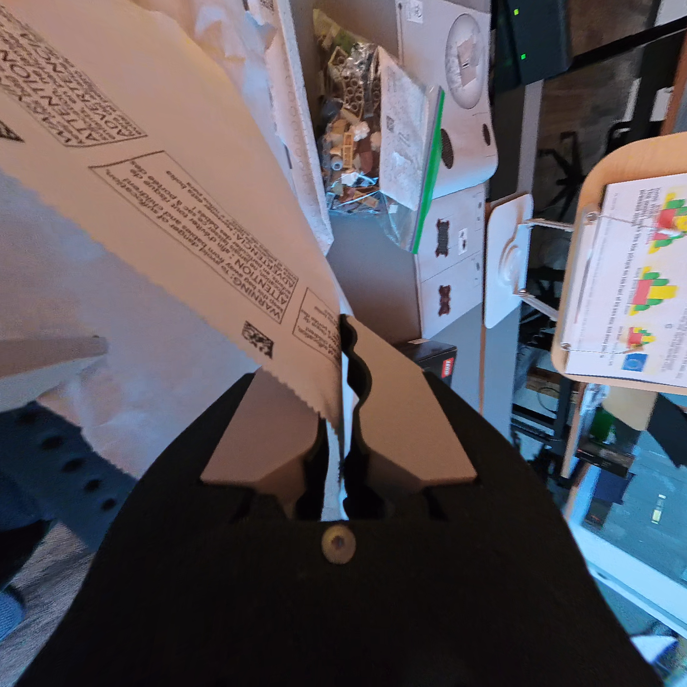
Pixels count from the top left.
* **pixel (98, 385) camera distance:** 18.8 cm
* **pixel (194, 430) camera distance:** 7.6 cm
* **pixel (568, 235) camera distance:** 283.1 cm
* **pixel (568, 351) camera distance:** 46.6 cm
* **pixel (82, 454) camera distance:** 19.2 cm
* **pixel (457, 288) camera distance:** 47.1 cm
